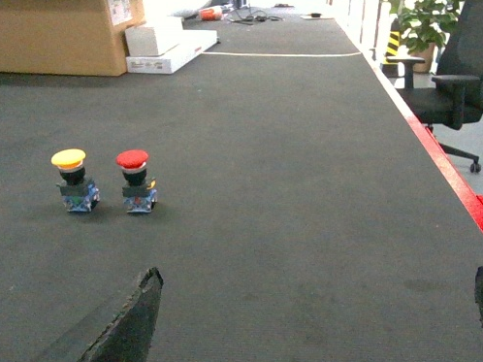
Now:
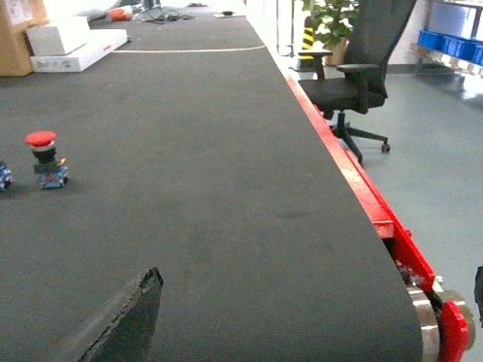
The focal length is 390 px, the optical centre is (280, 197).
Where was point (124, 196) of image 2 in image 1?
[217, 233]
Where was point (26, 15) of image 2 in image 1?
[126, 15]
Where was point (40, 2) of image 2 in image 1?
[140, 2]
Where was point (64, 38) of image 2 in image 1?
[159, 39]
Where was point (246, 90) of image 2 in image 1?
[345, 105]
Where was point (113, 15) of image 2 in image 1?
[204, 14]
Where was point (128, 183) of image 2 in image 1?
[221, 216]
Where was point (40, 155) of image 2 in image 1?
[130, 178]
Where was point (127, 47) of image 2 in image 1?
[217, 48]
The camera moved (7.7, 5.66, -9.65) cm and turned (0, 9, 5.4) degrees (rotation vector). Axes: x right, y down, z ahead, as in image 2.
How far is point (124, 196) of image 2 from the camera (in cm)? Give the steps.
In image 1: (217, 233)
Lens distortion: small
With the camera's turn undone = (217, 233) rotated by (0, -9, -5.4) degrees = (156, 243)
Shift in y = 243 - 196 = 47 px
Pixels from centre = 243 - 197 = 46 px
Depth = (focal length * move down - pixels from centre * move ahead) / shift = (390 * 5.66 - 46 * (-9.65)) / 47 = (2207.4 - (-443.9)) / 47 = 2651.3 / 47 = 56.4 cm
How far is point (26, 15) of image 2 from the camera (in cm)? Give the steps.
In image 1: (126, 15)
Lens distortion: small
With the camera's turn undone = (126, 15) rotated by (0, -9, -5.4) degrees = (31, 19)
Shift in x = 31 - 26 = 5 px, too small to triangulate
Depth ~ 113.2 cm
